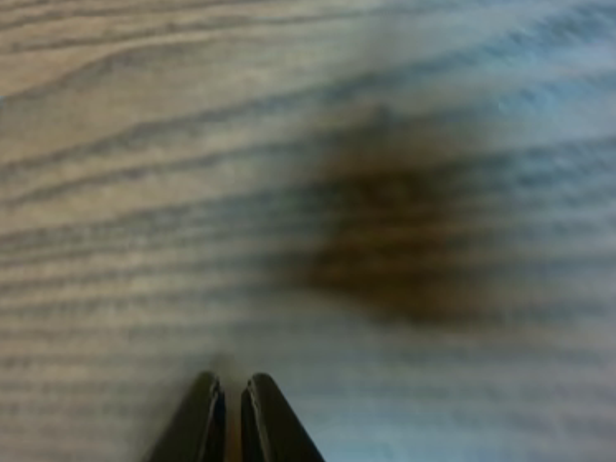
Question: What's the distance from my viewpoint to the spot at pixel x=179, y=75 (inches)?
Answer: 5 inches

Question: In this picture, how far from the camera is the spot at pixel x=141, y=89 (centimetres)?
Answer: 13 centimetres

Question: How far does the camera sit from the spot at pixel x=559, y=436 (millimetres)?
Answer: 118 millimetres

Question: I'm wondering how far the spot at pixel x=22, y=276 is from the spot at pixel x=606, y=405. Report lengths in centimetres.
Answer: 14 centimetres

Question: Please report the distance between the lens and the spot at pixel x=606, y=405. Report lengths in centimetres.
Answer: 12 centimetres

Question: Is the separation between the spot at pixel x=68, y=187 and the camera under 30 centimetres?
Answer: yep

